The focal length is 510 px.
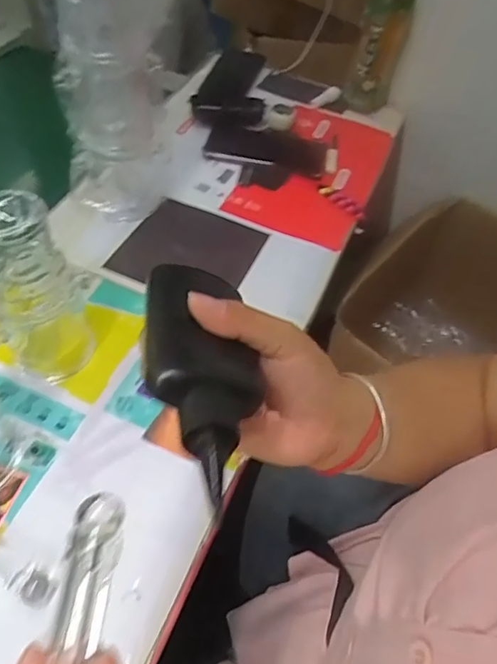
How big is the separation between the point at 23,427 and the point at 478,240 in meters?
0.807

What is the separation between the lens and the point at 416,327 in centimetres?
101.5

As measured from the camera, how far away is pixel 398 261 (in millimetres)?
947

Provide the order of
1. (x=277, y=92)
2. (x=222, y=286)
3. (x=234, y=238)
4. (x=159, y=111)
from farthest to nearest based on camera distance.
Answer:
(x=277, y=92)
(x=234, y=238)
(x=159, y=111)
(x=222, y=286)

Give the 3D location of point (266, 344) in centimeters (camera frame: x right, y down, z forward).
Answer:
(0.9, 0.6, 25.9)

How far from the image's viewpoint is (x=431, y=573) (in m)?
0.270

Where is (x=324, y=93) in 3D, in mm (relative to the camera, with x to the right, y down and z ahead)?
(119, -371, 782)

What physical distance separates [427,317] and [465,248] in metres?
0.201

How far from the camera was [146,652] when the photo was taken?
1.189 feet

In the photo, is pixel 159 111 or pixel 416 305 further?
pixel 416 305

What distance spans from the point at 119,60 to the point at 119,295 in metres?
0.225

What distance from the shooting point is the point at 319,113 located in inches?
30.56

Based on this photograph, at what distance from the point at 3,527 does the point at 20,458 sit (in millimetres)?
59

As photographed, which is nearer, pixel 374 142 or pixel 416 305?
pixel 374 142

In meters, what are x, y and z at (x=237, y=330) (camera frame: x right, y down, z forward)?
(-0.005, -0.001, 0.252)

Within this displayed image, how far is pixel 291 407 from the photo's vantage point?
0.880ft

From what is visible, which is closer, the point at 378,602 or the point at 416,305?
the point at 378,602

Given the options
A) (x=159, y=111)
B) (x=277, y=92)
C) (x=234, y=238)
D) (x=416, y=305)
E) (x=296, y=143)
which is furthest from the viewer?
(x=416, y=305)

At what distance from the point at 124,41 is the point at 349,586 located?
0.503m

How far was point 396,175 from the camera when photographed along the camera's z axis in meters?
0.840

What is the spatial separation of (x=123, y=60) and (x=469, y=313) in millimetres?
865

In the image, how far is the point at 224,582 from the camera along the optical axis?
54.4 cm

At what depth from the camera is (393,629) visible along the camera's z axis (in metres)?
0.273
